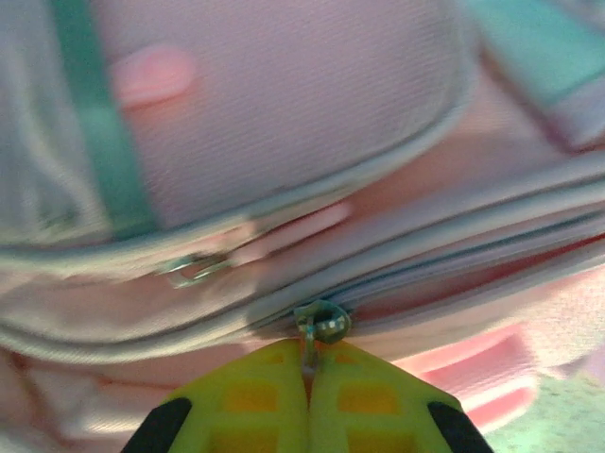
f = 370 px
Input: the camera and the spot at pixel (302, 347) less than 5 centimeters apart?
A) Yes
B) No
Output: B) No
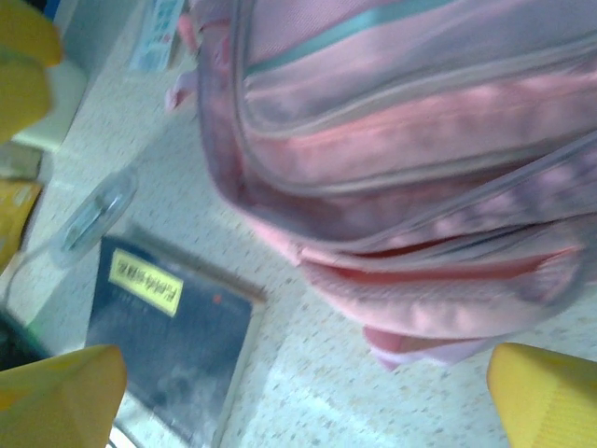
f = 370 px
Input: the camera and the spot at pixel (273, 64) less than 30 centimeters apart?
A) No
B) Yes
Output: B) Yes
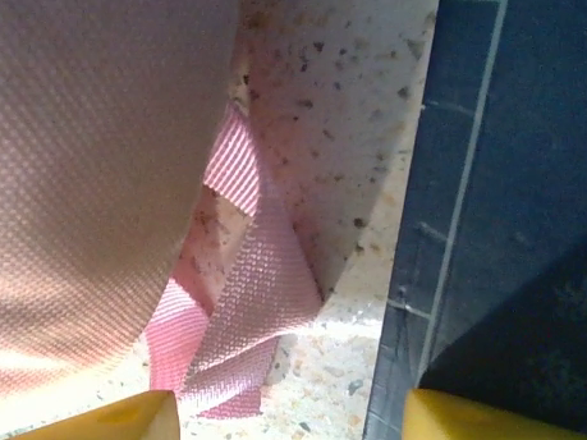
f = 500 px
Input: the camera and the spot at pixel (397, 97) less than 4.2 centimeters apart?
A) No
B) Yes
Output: A) No
